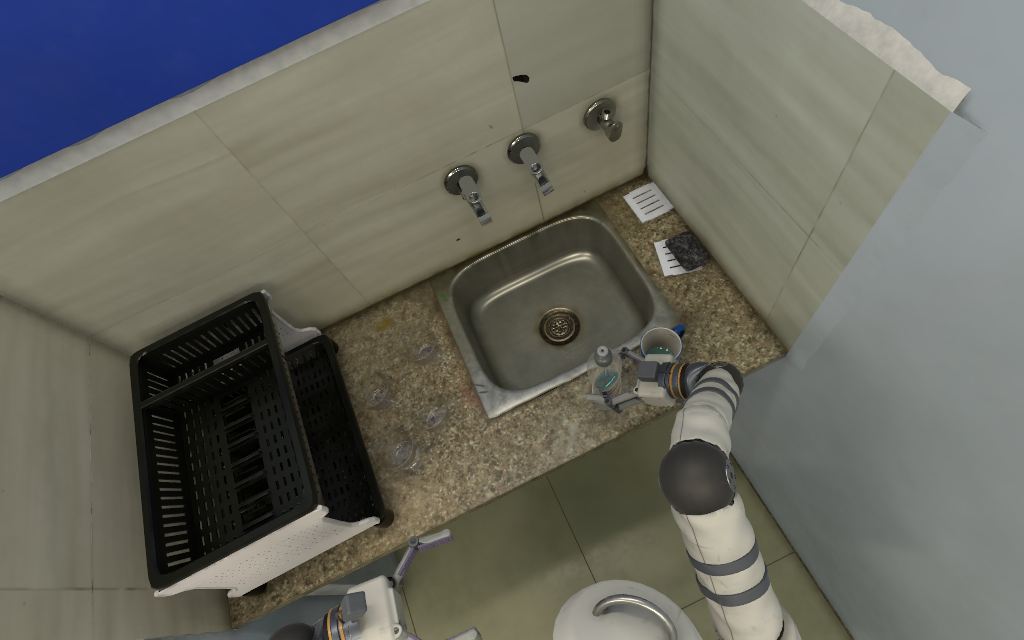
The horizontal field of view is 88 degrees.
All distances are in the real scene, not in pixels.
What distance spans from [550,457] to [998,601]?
0.74 meters

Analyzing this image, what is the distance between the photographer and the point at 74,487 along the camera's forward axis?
86.2 centimetres

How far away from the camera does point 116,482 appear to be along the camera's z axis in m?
0.95

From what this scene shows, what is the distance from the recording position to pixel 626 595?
0.49 m

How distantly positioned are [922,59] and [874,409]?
58.3 cm

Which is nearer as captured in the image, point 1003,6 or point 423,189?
point 1003,6

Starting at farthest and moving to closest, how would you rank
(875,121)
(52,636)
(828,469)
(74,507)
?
(828,469)
(74,507)
(52,636)
(875,121)

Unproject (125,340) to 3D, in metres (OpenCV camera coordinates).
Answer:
(-0.795, 0.042, 1.091)

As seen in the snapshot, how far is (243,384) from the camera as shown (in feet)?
3.48

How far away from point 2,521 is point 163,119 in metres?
0.61

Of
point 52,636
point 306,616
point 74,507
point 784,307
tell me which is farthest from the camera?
point 306,616

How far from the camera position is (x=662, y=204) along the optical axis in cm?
128.9

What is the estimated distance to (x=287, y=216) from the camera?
1.01 m

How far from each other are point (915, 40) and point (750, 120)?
31.0 cm

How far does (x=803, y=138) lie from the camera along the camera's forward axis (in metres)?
0.75

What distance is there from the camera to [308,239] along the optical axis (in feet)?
3.52

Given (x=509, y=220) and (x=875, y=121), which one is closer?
(x=875, y=121)

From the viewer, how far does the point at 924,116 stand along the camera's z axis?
56.4 centimetres

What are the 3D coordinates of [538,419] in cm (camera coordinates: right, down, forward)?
(5.6, 20.9, 111.5)

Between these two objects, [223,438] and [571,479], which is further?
[571,479]

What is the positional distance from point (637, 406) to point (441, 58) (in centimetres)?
74.5

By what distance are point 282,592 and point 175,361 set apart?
51.4 centimetres

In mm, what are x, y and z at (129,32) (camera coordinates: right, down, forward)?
(-482, -362, 668)
